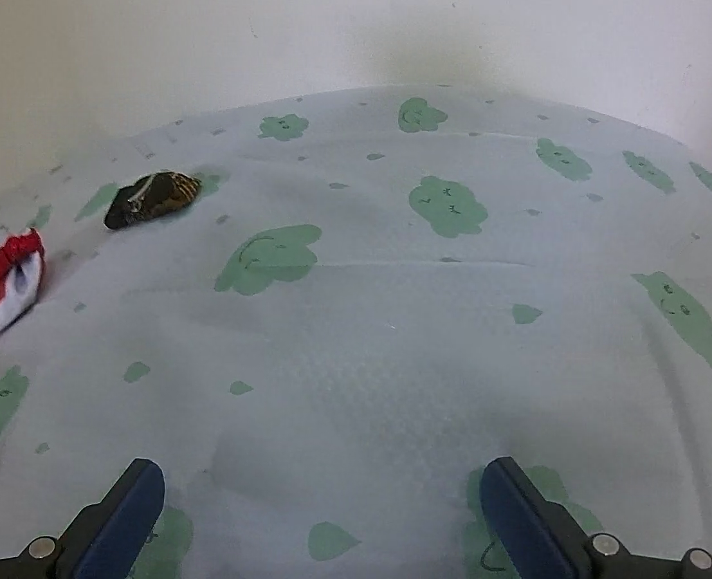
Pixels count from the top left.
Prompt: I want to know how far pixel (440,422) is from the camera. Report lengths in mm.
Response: 124 mm.

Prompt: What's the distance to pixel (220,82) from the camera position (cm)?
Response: 38.7 cm.

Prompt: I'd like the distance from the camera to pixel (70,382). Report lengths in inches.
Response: 5.9 in.

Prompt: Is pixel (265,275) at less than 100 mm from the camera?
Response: No.

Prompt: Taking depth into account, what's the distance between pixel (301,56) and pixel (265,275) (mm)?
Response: 304 mm.

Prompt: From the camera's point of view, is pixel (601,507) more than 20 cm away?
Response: No.

